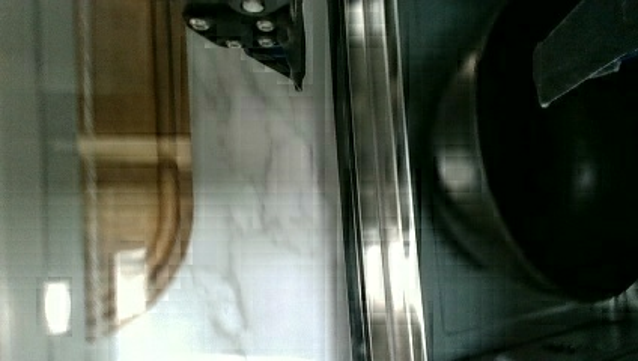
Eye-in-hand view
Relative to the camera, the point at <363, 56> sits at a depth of 9.8 in.
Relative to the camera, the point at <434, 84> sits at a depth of 10.3 in.
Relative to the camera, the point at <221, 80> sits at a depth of 10.0 in.
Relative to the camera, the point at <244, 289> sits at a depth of 9.8 in.
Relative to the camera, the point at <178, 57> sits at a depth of 9.1 in.
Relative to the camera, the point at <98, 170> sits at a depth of 8.2 in.
